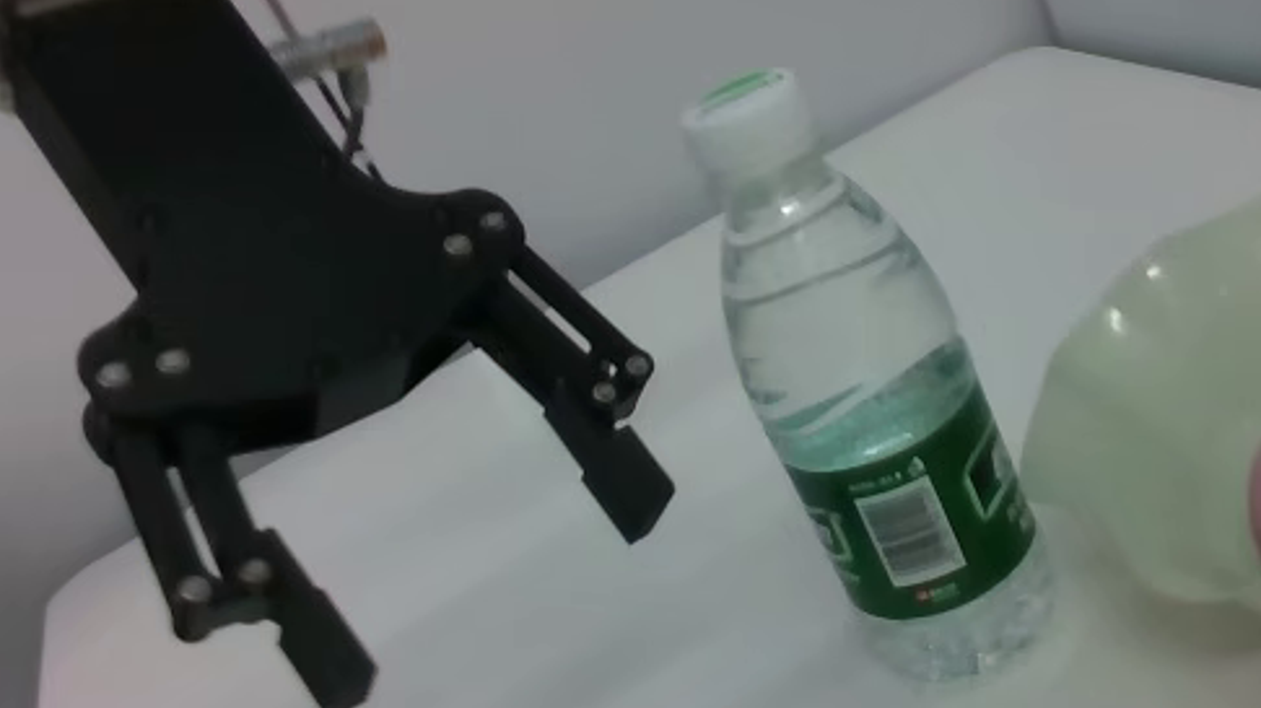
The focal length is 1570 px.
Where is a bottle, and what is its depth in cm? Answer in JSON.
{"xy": [852, 356], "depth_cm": 40.1}
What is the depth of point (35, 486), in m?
0.79
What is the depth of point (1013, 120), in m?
0.81
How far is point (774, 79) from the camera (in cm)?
38.8
